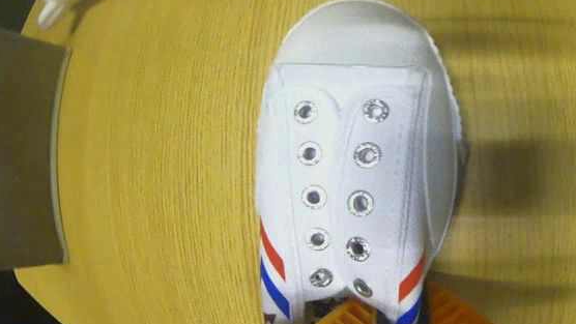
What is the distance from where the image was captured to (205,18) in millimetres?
229

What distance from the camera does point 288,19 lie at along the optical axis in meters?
0.194

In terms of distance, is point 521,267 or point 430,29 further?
point 430,29

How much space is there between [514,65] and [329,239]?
0.418 feet

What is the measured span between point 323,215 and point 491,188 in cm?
8.1

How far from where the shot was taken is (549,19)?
0.121m

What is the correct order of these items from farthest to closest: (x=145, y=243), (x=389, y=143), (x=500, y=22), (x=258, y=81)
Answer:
(x=145, y=243) → (x=258, y=81) → (x=500, y=22) → (x=389, y=143)

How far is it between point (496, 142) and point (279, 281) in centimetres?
12.0

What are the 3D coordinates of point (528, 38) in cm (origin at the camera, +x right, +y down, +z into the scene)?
(11.5, -7.3, 12.7)

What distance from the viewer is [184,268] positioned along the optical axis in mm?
224

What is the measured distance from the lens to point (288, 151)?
0.422ft

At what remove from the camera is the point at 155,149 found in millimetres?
240

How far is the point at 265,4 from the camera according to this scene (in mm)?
203

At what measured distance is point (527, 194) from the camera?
0.415 feet

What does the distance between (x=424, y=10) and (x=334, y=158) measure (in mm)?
111

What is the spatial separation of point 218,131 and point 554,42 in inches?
7.91

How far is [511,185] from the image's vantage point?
13.1cm

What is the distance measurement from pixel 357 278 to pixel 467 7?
0.160 metres

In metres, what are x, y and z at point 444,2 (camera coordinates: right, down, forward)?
(0.077, -0.100, 0.149)

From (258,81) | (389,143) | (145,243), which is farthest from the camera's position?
(145,243)

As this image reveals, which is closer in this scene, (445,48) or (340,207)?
(340,207)

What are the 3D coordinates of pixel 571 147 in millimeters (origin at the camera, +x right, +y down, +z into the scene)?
(128, -7, 116)

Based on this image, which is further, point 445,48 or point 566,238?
point 445,48
